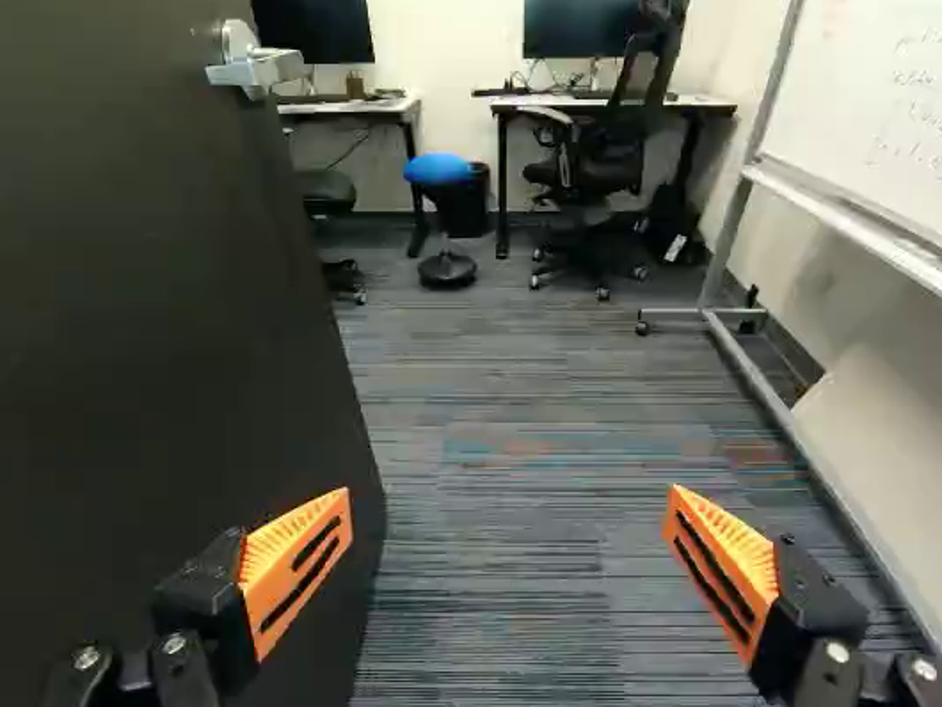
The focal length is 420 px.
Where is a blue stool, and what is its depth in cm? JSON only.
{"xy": [443, 178], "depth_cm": 188.1}
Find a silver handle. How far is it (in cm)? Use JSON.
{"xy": [251, 64], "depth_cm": 46.0}
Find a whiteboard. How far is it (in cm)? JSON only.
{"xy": [914, 107], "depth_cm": 84.8}
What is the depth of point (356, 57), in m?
2.255
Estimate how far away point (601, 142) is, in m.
1.785
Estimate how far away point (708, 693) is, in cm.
83.8
